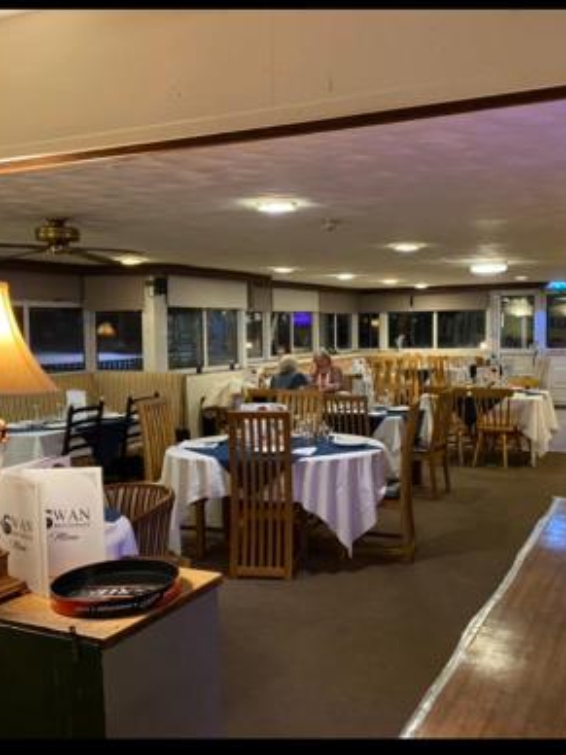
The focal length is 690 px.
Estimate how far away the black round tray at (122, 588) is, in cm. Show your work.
Opposite edges: (49, 597), (179, 577)
True size ≈ 32.3 cm
Size in the image = √((179 − 49)² + (597 − 577)²) = 132 px
Depth = focal length × true size / size in the image = 690 × 32.3 / 132 = 168.8 cm
